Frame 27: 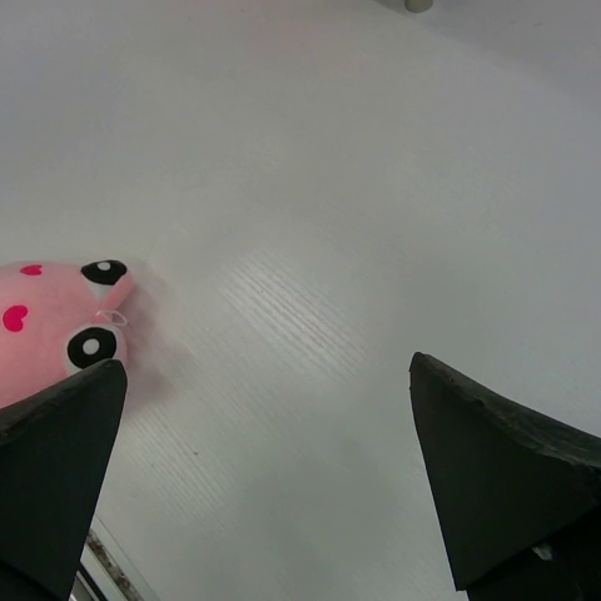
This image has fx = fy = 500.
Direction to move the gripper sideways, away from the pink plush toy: right.
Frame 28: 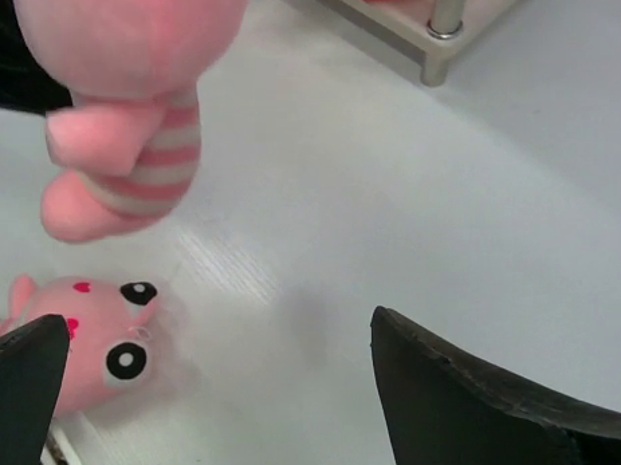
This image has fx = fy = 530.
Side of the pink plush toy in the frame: left.
